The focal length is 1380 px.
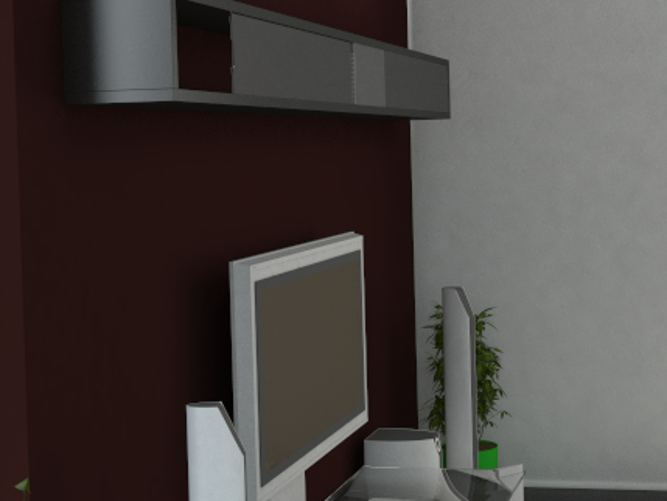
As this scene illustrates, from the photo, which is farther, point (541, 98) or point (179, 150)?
point (541, 98)

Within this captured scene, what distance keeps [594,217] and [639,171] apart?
1.11ft

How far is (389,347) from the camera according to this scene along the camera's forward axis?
698 cm

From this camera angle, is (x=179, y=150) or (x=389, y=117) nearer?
(x=179, y=150)

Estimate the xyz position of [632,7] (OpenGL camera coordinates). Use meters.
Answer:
(1.56, 1.28, -7.09)

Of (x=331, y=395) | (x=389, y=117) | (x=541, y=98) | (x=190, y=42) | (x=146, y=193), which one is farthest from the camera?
(x=541, y=98)

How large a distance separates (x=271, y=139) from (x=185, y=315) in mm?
1047

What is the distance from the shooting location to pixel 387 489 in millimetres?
5778

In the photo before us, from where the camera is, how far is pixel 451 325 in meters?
6.57

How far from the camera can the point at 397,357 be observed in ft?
23.4

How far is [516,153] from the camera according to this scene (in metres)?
7.32

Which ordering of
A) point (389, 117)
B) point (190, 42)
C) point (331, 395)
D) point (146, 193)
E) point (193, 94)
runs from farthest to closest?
point (389, 117) → point (331, 395) → point (190, 42) → point (146, 193) → point (193, 94)

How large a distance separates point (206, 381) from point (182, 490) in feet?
1.23

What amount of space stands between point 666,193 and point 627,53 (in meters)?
0.76

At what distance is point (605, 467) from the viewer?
7.33m

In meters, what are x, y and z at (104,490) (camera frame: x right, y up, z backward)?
(-0.62, -0.66, -3.88)

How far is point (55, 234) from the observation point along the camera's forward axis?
3.60 meters

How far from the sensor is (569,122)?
723cm

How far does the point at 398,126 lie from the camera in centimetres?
721

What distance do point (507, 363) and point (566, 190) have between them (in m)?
0.99

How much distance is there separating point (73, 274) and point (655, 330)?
424cm

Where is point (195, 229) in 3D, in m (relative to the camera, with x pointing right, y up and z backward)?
(-0.44, 0.07, -4.51)

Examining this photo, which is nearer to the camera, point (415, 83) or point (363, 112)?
point (363, 112)
